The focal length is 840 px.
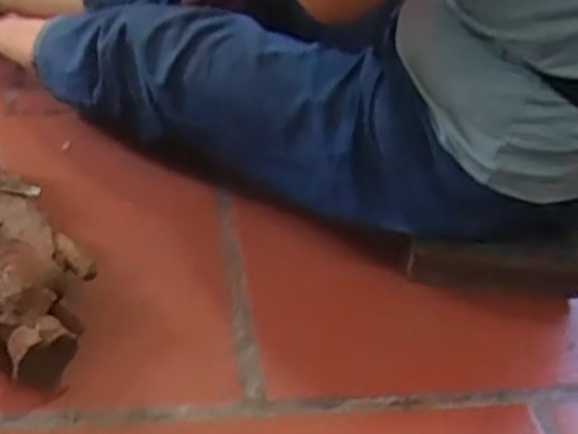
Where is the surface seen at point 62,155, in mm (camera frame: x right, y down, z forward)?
(-264, -71, 970)

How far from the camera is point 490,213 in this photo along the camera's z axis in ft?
2.685

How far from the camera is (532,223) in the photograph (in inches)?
32.85

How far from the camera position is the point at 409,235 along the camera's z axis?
0.852m

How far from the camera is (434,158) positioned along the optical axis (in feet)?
2.550

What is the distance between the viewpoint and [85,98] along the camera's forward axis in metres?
0.931

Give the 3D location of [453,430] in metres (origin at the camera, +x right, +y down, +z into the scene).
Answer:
(0.146, 0.190, 0.755)

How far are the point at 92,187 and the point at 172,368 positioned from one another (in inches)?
10.43

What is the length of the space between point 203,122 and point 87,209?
162mm

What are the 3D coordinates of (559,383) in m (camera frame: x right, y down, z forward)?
(0.258, 0.160, 0.817)

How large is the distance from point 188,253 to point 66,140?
0.806 feet

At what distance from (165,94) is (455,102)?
0.293 meters

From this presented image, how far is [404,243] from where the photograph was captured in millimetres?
862

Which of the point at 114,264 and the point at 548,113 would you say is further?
the point at 114,264

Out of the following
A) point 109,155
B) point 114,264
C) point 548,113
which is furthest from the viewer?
point 109,155

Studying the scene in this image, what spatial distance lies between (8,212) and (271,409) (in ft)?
0.965

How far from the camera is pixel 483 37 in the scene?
0.748 m

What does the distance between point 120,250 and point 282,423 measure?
25.7cm

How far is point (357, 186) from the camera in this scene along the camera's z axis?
31.93 inches

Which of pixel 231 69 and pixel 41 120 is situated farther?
pixel 41 120

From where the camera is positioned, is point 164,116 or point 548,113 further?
point 164,116

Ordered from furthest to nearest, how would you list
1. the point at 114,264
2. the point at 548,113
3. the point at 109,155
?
the point at 109,155
the point at 114,264
the point at 548,113

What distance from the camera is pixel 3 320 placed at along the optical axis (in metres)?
0.692
